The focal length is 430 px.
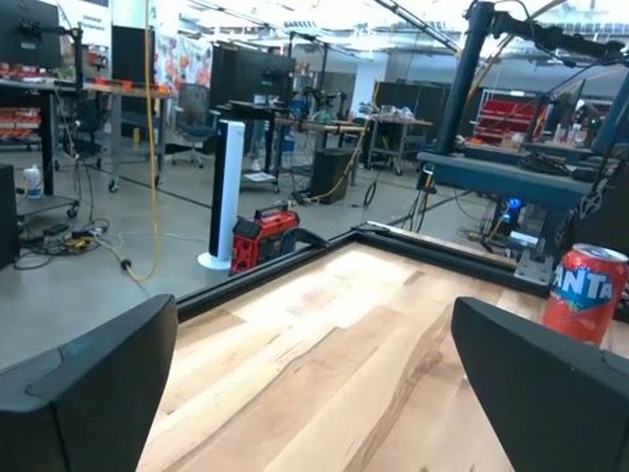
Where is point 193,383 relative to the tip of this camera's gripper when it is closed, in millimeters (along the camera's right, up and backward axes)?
(-110, -113, -263)

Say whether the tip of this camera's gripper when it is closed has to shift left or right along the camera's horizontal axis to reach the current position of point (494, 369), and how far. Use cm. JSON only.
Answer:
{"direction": "right", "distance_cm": 3.8}

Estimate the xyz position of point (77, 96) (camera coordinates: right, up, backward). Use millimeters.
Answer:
(-1759, 1039, -3005)

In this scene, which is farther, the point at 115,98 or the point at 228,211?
the point at 115,98

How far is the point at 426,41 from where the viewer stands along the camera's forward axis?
515.0 cm

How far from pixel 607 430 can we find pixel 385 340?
443 millimetres

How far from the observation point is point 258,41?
5267 millimetres

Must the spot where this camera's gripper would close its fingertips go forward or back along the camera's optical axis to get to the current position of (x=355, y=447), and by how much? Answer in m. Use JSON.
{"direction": "forward", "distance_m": 0.226}

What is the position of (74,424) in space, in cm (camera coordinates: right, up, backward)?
(-3.5, -2.8, -5.8)

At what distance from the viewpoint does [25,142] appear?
3772 millimetres

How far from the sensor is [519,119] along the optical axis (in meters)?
4.564

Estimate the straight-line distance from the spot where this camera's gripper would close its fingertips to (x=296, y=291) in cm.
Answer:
47.9

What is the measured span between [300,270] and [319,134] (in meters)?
4.424

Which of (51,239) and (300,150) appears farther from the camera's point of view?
(300,150)

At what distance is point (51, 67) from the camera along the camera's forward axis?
261.2 centimetres

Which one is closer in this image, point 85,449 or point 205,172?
point 85,449

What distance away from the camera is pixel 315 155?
444.1 cm

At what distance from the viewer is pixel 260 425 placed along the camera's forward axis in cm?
34.0

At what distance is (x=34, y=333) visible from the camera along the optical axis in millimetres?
1671

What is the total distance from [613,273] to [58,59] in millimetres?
3177

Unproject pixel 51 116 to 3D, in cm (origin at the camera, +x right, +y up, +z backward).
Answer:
(-185.4, 84.8, -283.3)

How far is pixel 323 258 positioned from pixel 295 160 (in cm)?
454.1

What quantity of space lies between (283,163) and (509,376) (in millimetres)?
5023

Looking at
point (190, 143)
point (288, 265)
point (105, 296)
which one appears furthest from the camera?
point (190, 143)

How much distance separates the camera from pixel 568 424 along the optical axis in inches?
2.96

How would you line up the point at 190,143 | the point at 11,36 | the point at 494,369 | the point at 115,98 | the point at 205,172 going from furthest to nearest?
the point at 205,172 → the point at 190,143 → the point at 115,98 → the point at 11,36 → the point at 494,369

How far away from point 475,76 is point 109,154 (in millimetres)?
3490
